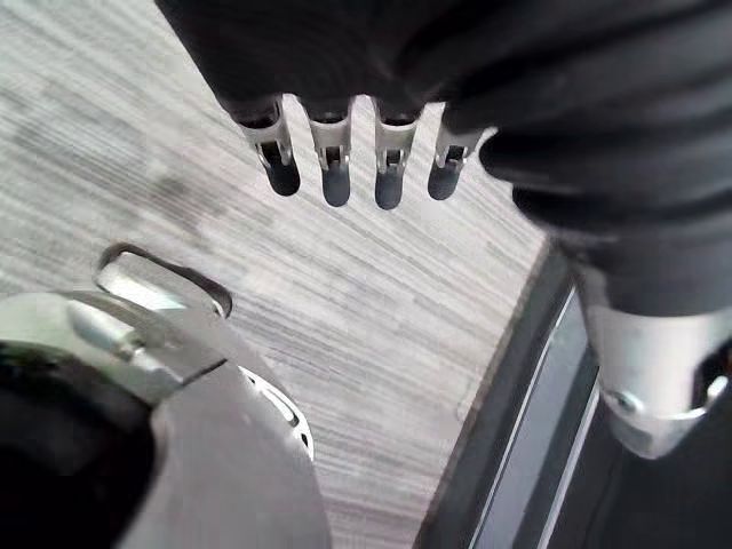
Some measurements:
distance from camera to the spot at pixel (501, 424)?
66.9 centimeters
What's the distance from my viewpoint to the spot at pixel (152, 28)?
47.3 centimeters
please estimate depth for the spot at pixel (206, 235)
52.0 centimeters
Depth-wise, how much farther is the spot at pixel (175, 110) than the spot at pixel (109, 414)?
36.0 centimeters
